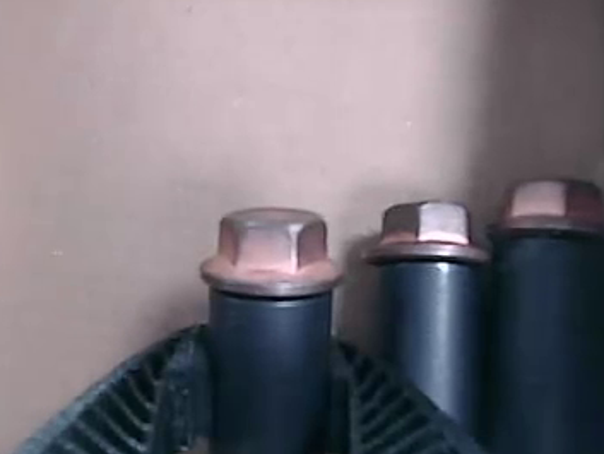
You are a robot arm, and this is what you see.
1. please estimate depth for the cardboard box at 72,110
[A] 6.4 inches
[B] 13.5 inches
A
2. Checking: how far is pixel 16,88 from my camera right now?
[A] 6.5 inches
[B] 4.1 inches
A
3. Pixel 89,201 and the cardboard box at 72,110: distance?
0.8 inches
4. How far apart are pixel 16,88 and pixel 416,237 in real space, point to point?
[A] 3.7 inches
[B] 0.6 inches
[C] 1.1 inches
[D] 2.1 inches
A
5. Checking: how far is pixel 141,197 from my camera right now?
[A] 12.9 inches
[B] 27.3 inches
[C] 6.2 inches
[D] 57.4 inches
C
